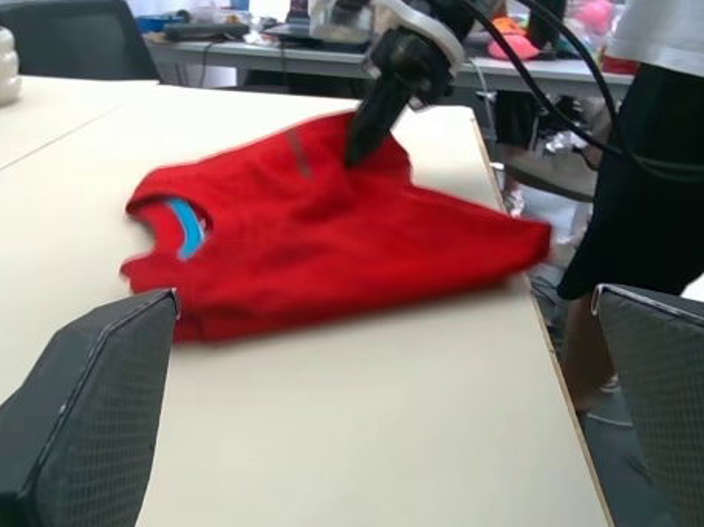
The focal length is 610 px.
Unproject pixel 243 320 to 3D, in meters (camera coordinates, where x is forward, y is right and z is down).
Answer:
(0.285, -0.051, 0.027)

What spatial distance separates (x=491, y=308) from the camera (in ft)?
1.077

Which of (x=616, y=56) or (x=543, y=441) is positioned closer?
(x=543, y=441)

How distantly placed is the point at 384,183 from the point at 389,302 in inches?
5.70

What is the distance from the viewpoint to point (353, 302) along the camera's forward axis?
1.013 ft

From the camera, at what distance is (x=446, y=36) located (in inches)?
16.84

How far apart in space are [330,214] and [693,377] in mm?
338

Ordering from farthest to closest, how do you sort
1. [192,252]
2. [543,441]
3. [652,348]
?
[192,252]
[543,441]
[652,348]

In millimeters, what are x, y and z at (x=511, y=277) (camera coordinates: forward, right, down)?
(361, 92, 8)

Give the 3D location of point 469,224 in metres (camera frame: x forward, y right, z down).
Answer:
(0.389, 0.073, -0.024)

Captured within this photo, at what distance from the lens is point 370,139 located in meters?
0.450

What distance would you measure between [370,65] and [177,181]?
0.544ft

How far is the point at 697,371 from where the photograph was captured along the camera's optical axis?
0.077 m

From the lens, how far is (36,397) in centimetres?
6.3

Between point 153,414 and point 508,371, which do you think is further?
point 508,371

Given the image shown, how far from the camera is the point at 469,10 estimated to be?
1.438 ft

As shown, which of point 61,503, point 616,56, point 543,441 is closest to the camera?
point 61,503

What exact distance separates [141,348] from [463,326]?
24.3cm

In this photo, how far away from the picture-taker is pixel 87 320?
8.0 centimetres

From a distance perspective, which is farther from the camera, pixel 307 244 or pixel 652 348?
pixel 307 244

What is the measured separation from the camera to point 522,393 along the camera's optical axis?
0.876 feet

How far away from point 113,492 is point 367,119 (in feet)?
1.322

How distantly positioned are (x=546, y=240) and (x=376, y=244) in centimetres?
10.4
